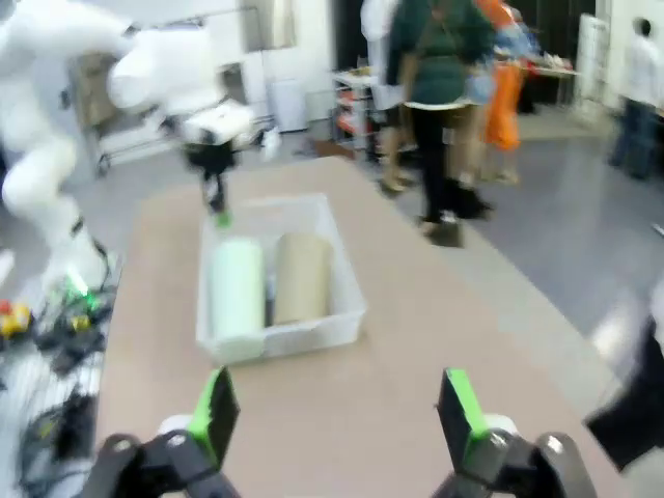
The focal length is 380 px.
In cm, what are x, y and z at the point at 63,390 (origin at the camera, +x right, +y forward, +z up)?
(-55.2, 60.6, -26.2)

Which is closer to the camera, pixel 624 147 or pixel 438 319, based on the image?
pixel 438 319

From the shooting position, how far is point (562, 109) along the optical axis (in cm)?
489.4

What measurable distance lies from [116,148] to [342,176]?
12.262 feet

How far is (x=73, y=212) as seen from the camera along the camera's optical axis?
752 millimetres

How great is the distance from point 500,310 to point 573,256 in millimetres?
778

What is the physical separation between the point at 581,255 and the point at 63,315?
2.563 m

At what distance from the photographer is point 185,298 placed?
0.609 metres

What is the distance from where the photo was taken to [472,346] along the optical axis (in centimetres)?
49.1

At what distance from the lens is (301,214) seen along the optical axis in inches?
26.81

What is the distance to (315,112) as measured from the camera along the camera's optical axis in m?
4.122

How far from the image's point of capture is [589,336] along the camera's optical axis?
1520 mm

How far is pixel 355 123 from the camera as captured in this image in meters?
3.058

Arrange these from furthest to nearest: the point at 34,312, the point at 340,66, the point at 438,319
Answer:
the point at 340,66, the point at 34,312, the point at 438,319

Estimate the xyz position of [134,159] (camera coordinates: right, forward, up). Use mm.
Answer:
(-2234, 3750, 1178)

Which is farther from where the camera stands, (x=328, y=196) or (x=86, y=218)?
(x=86, y=218)

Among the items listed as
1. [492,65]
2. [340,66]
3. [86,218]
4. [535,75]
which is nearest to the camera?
[492,65]

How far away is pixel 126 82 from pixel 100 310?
0.578 metres

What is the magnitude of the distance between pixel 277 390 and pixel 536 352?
57.48 inches

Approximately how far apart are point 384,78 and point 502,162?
66.70 inches

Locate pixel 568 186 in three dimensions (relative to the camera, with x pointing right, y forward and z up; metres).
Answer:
(2.038, 2.772, 0.668)

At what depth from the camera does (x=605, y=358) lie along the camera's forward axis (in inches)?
55.32
